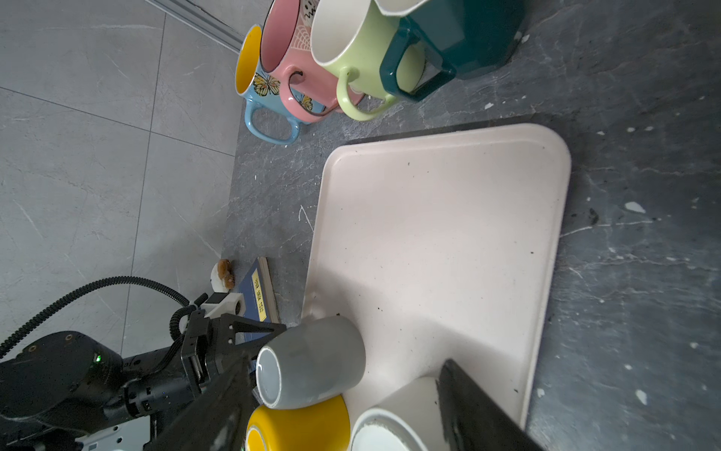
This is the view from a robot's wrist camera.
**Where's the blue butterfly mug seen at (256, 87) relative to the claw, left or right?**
left

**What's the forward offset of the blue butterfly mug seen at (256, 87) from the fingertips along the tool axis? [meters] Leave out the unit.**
0.307

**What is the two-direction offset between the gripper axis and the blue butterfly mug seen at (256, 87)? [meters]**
left 0.121, then up 0.092

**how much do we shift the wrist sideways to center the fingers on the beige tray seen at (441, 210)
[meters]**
right 0.089

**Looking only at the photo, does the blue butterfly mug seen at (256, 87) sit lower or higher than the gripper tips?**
higher

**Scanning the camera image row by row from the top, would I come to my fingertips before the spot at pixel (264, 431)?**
yes

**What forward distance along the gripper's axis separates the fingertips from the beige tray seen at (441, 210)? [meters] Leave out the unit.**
0.161

